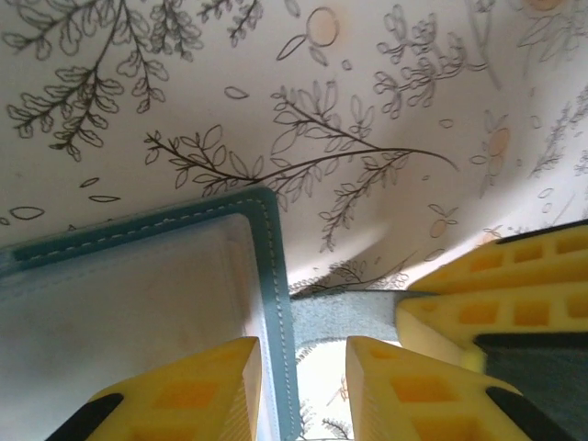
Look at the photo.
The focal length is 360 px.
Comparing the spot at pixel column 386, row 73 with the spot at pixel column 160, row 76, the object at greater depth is the spot at pixel column 386, row 73.
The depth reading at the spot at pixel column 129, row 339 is 91 millimeters.
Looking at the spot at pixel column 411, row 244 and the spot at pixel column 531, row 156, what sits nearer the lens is the spot at pixel column 411, row 244.
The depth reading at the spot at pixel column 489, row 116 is 134 millimeters.
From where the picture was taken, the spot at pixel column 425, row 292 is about 114 millimeters away.
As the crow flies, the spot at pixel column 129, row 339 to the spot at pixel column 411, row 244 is 101 millimeters.
